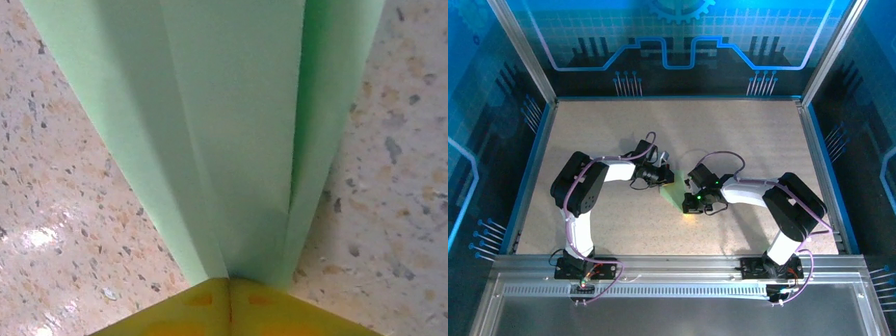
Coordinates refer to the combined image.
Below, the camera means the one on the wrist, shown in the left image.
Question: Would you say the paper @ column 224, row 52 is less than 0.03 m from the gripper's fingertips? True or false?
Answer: false

